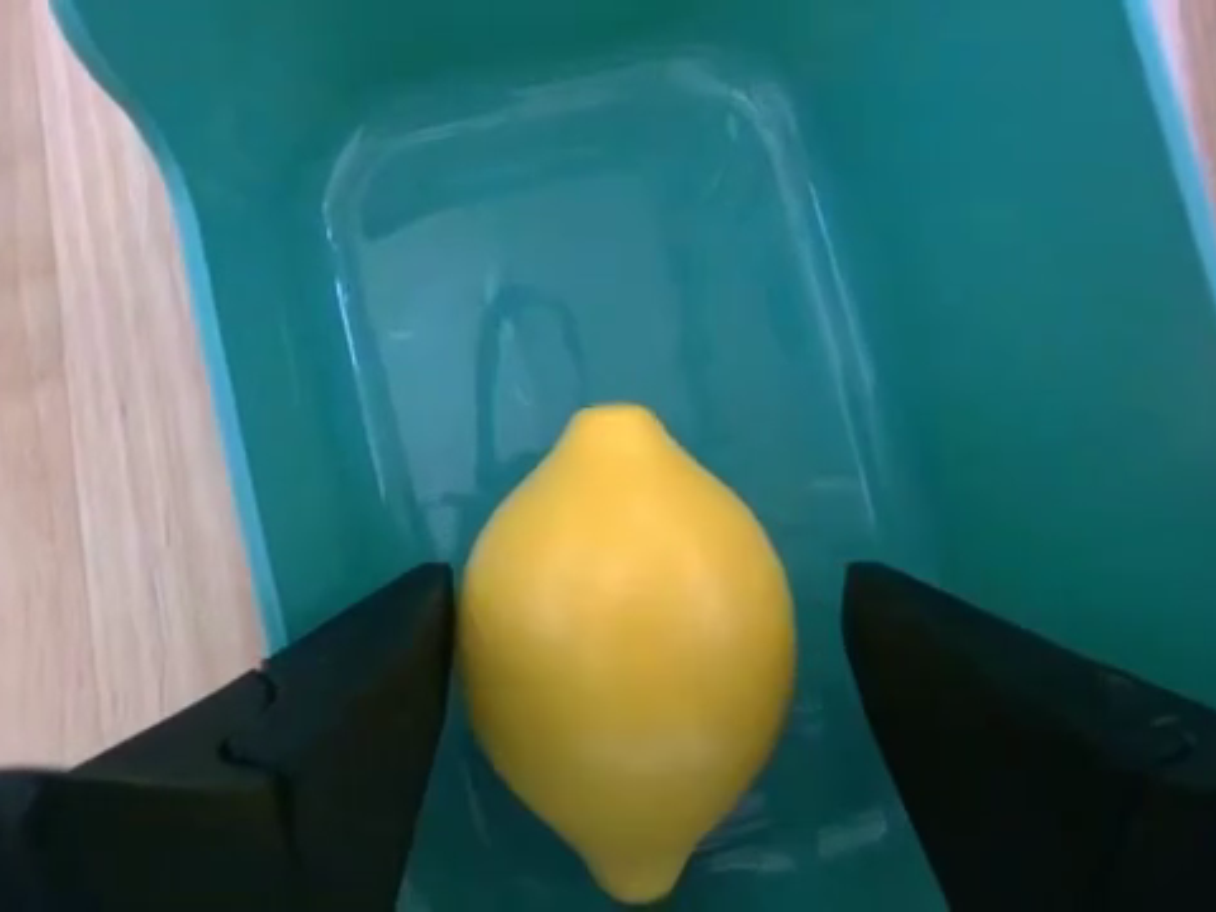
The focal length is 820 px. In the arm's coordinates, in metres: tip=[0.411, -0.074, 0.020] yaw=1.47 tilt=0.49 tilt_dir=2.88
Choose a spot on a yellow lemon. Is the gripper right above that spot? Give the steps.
Yellow lemon: pixel (627, 644)
Going straight down, the gripper lands at: (657, 607)
Error right in the image ≈ -0.007 m
Error up in the image ≈ -0.003 m
Image right, in the arm's axes = (cos(yaw), sin(yaw)) = (cos(1.47), sin(1.47)) = (0.101, 0.995)
Image up, in the arm's axes = (-sin(yaw), cos(yaw)) = (-0.995, 0.101)
Move = error right × image right + error up × image up = -0.007 × (0.101, 0.995) + (-0.003) × (-0.995, 0.101) = (0.002, -0.007) m
Target = tip + move = (0.411, -0.074) + (0.002, -0.007) = (0.413, -0.081) m
Length of the move = √(0.002² + (-0.007)²) = 0.007 m
Lined up (within 0.02 m)? 0.007 < 0.02, so yes
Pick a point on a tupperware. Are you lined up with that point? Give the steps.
Tupperware: pixel (981, 302)
Going straight down, the gripper lands at: (657, 607)
Error right in the image ≈ 0.042 m
Error up in the image ≈ 0.039 m
Image right, in the arm's axes = (cos(yaw), sin(yaw)) = (cos(1.47), sin(1.47)) = (0.101, 0.995)
Image up, in the arm's axes = (-sin(yaw), cos(yaw)) = (-0.995, 0.101)
Move = error right × image right + error up × image up = 0.042 × (0.101, 0.995) + 0.039 × (-0.995, 0.101) = (-0.035, 0.046) m
Target = tip + move = (0.411, -0.074) + (-0.035, 0.046) = (0.376, -0.028) m
Length of the move = √((-0.035)² + 0.046²) = 0.058 m
Lined up (within 0.02 m)? 0.058 ≥ 0.02, so no
